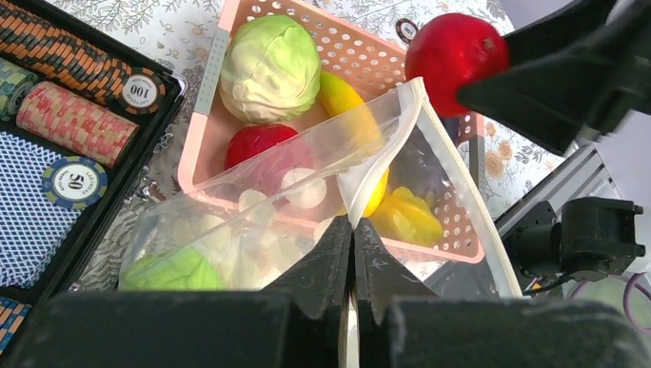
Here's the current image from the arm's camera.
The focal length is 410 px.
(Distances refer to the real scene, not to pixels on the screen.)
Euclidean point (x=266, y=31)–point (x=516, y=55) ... 197 mm
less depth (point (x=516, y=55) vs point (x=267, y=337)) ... point (x=267, y=337)
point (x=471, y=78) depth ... 263 mm
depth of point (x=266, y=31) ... 337 mm
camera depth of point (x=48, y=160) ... 309 mm
